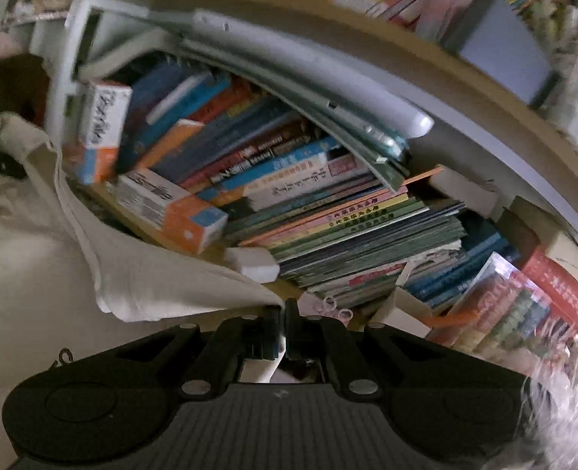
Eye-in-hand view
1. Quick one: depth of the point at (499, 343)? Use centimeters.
Depth: 23.9 cm.
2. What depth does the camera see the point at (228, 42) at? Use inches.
It's about 7.7 in away.
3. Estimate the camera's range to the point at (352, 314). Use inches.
It's about 12.4 in away.
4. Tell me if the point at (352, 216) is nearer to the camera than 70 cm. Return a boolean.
True
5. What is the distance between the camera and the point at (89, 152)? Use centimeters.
It's roughly 30.2 cm from the lens.
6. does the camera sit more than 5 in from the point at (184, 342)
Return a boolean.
False
